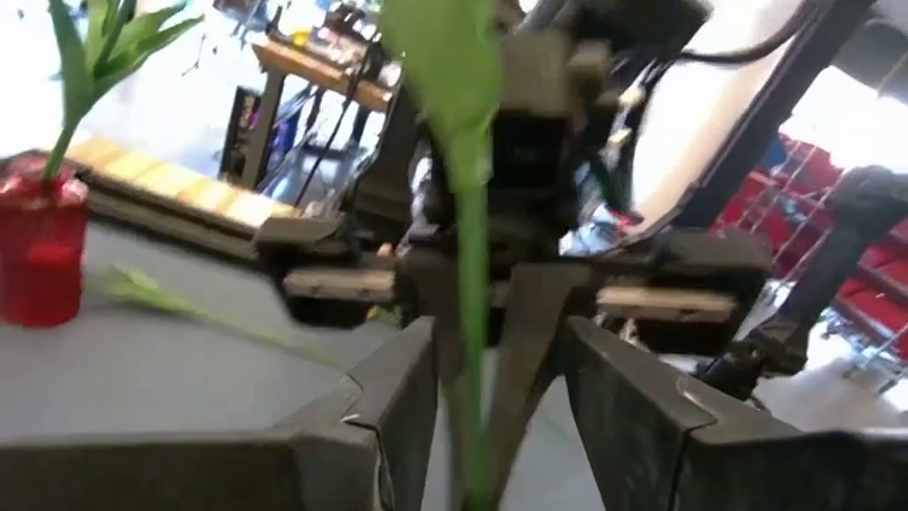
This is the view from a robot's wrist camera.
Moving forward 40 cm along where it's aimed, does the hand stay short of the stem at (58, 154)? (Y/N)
N

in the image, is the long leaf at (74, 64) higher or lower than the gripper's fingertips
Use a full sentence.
The long leaf at (74, 64) is higher in the image.

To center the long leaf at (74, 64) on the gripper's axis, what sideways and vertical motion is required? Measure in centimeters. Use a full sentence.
To center the long leaf at (74, 64) on the tool axis, the gripper moves 25.0 cm to the left and 7.3 cm up.

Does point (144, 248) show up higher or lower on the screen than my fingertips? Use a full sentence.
In the camera image, point (144, 248) appears higher than the fingertips.

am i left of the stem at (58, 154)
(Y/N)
N

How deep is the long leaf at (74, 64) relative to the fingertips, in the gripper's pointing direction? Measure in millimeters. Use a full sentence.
The long leaf at (74, 64) lies ahead of the gripper tips, along the gripper axis, by 210 mm.

